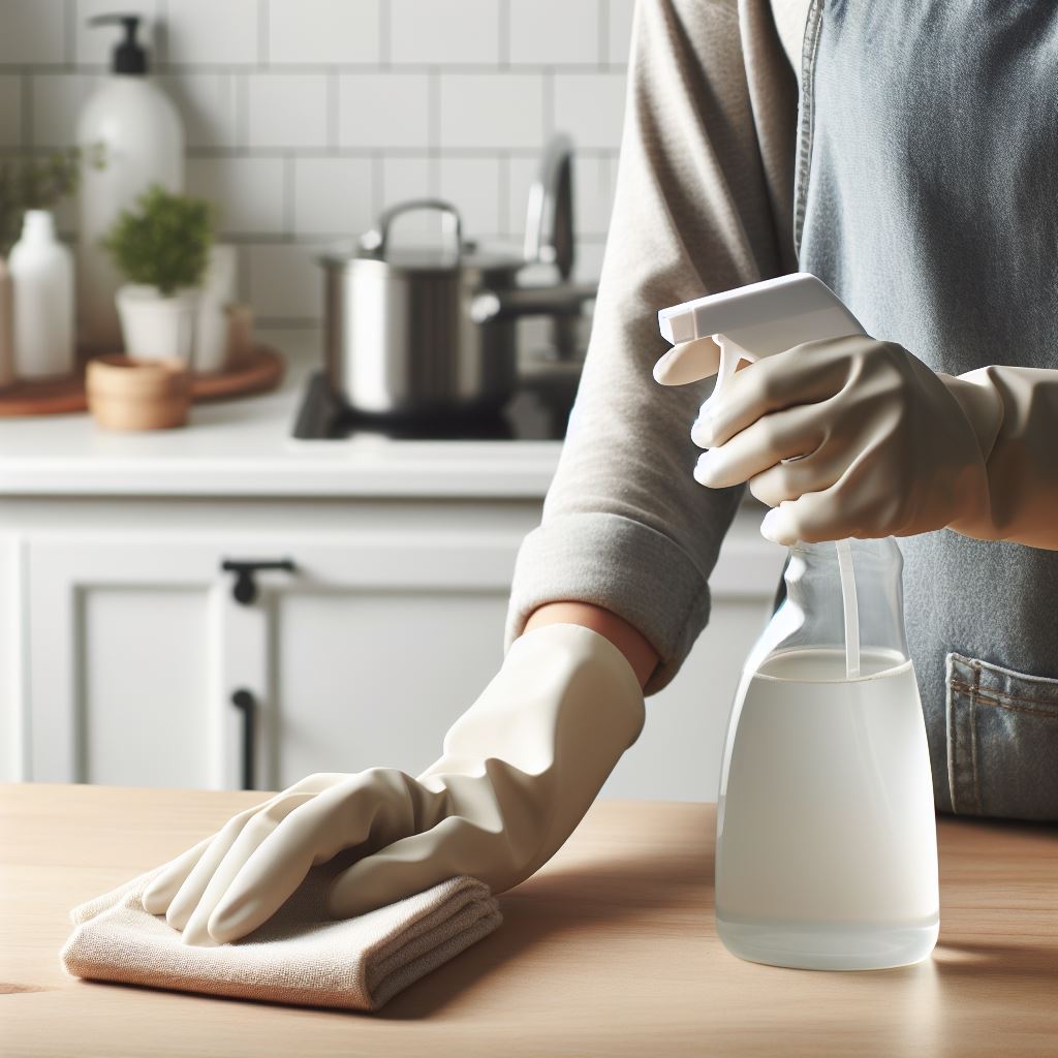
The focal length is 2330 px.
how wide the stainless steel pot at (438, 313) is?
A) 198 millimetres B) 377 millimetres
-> A) 198 millimetres
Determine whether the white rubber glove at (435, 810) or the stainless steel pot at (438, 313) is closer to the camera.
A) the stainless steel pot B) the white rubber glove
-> B) the white rubber glove
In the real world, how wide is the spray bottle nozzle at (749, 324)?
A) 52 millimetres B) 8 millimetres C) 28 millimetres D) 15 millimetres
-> C) 28 millimetres
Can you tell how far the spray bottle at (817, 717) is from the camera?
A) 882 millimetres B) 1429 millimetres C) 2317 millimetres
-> A) 882 millimetres
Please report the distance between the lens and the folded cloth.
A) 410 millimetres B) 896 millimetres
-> B) 896 millimetres
